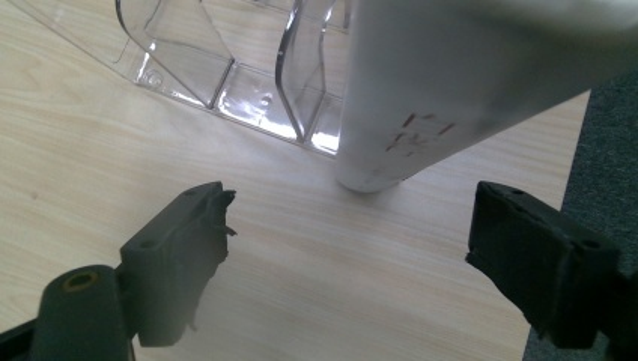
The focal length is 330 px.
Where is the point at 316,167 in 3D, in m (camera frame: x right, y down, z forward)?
(-0.001, -0.010, 0.253)

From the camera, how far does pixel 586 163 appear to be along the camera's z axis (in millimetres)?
887

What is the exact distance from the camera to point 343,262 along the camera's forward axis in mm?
243

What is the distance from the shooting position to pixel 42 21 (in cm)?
28.7

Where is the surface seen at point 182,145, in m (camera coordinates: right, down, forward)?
(-0.110, -0.028, 0.265)

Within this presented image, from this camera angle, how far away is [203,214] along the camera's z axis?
0.08 metres

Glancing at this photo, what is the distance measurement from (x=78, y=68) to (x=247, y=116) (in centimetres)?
15.8

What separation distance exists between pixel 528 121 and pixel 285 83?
199 millimetres

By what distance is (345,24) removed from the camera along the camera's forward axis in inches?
10.50

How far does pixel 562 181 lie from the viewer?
0.24 meters

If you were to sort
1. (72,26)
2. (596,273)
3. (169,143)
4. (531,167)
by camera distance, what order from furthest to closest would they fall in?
(72,26) > (169,143) > (531,167) > (596,273)

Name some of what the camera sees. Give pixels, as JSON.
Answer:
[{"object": "white folder", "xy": [452, 97]}, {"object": "clear plastic rack", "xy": [249, 74]}]

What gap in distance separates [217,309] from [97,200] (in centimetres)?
13.3

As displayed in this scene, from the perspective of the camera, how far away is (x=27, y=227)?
268mm

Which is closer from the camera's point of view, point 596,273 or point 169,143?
point 596,273

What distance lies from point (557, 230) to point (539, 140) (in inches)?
8.34

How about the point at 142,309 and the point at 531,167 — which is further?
the point at 531,167

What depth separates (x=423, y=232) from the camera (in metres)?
0.24
